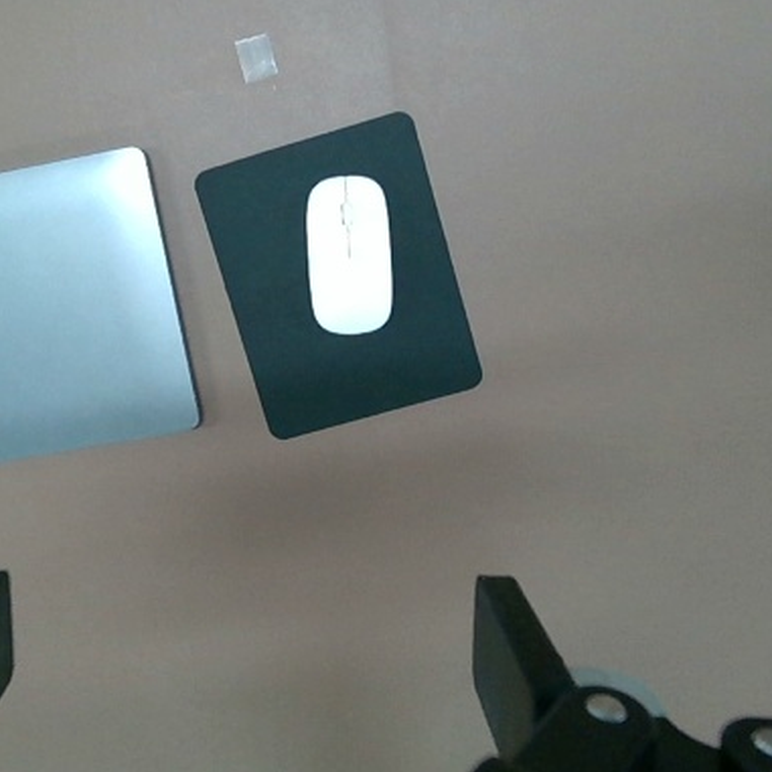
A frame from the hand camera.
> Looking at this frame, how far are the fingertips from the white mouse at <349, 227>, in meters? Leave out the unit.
0.416
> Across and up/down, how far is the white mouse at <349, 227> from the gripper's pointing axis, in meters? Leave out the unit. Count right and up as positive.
[0.049, 0.076]
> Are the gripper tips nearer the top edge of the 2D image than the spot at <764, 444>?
no
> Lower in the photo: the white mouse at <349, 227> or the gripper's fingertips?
the gripper's fingertips
